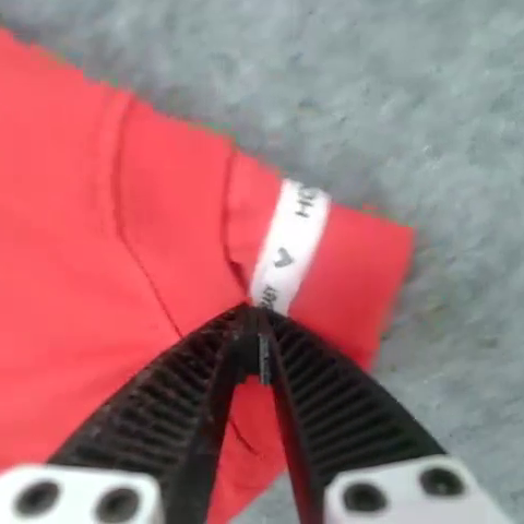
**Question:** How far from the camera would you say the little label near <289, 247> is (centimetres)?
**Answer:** 11.6 cm.

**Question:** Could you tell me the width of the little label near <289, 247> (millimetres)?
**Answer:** 12 mm.

